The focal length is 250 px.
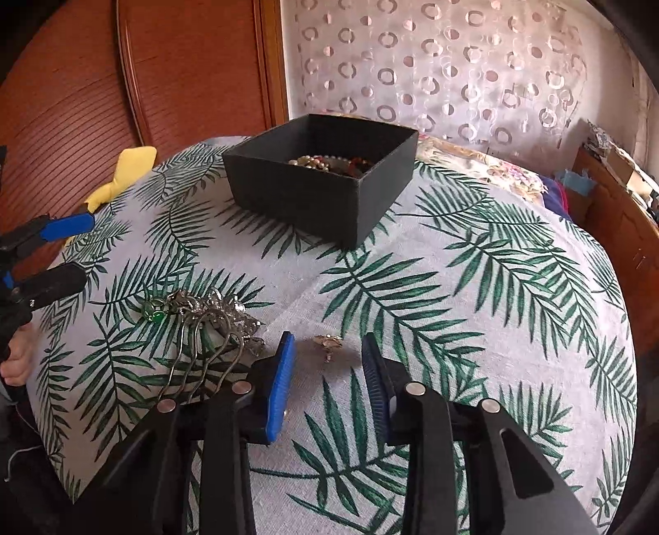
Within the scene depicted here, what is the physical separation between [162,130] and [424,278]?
993mm

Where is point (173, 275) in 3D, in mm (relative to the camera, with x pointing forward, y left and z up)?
(171, 120, 1)

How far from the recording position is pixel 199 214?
0.222m

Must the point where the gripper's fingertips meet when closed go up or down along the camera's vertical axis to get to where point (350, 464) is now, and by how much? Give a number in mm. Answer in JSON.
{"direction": "down", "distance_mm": 49}

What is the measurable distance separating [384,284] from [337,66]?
2170mm

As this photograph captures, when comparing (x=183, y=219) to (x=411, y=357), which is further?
(x=183, y=219)

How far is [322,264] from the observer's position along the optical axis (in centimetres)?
17.1

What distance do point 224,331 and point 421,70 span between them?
80.57 inches

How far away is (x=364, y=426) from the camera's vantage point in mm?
104

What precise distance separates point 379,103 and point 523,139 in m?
1.164

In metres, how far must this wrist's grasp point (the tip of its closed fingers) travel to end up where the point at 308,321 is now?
0.022

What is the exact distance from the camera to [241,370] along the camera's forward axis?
0.408 feet

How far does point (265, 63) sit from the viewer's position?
0.909 meters

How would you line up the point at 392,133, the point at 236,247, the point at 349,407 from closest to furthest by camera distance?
the point at 349,407, the point at 236,247, the point at 392,133

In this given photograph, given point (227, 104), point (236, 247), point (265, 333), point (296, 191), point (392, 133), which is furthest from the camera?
point (227, 104)

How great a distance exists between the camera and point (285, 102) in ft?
6.201

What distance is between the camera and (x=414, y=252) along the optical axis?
17.4 centimetres

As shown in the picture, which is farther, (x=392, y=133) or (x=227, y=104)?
(x=227, y=104)

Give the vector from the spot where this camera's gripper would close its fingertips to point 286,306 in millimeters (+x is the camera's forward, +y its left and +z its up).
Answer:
(21, 26, 19)

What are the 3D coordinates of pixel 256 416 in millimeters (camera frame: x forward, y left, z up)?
(68, 22, -43)

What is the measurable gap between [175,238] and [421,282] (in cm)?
20.9

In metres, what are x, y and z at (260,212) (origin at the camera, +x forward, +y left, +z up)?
(0.209, 0.059, 0.056)

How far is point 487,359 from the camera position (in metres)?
0.119

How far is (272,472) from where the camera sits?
0.090m

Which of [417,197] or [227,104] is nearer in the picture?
[417,197]

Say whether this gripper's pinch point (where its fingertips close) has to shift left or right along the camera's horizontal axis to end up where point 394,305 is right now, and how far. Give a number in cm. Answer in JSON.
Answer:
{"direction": "right", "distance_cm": 3.8}

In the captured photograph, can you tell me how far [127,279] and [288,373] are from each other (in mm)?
179
